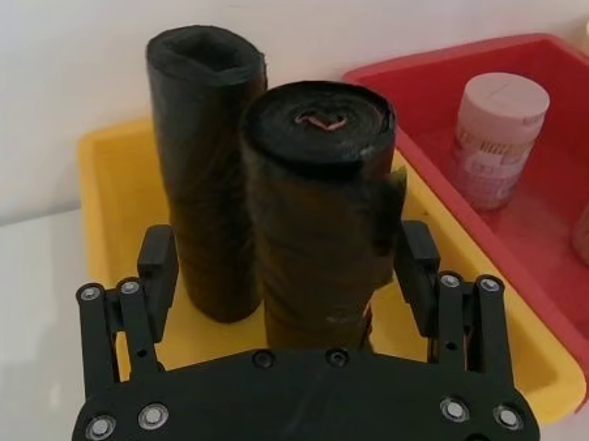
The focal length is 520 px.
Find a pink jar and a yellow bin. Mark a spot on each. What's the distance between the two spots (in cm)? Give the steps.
Pink jar: at (503, 106), depth ≈ 31.9 cm
Yellow bin: at (123, 200), depth ≈ 33.5 cm
Offset in the image plane ≈ 24.8 cm
Depth offset = 33.5 - 31.9 = 1.6 cm
Distance = √(offset in the image plane² + depth offset²) = √(24.8² + 1.6²) = 24.9 cm
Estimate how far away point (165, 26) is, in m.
0.293
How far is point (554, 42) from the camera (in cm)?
40.5
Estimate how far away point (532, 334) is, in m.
0.211
